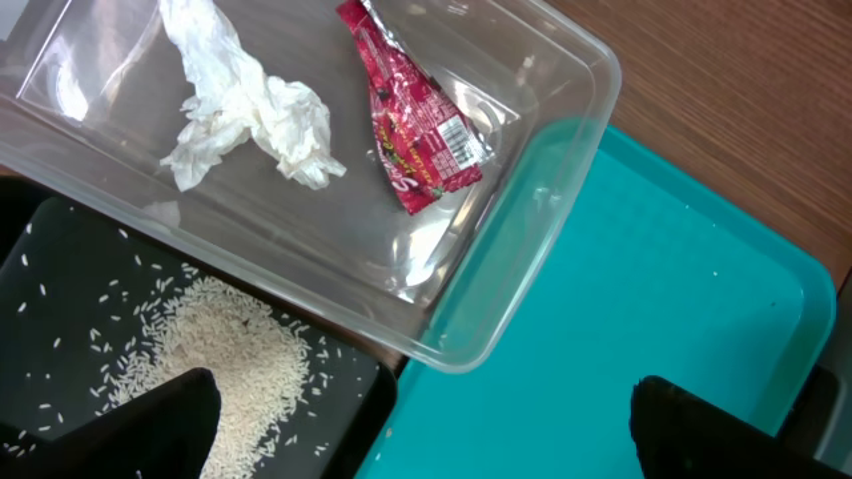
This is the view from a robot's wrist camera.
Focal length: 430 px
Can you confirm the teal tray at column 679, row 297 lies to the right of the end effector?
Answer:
yes
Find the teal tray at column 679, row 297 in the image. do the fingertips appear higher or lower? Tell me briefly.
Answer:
In the image, the fingertips appear lower than the teal tray at column 679, row 297.
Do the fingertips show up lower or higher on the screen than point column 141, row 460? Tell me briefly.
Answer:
In the picture, the fingertips appear higher than point column 141, row 460.
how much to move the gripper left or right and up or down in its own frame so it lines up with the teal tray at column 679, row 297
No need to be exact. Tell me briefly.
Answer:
Move the gripper 207 millimetres right and 124 millimetres down.
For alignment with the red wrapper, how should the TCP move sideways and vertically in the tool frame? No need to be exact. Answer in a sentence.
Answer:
Pointing the fingers straight at the red wrapper calls for a shift of 3 millimetres right and 3 millimetres up.
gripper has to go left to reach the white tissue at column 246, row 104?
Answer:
yes
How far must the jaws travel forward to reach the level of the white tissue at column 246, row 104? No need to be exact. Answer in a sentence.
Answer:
Along where the gripper points, the separation between its tips and the white tissue at column 246, row 104 is 180 millimetres.
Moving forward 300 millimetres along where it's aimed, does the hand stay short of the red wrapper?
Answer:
no
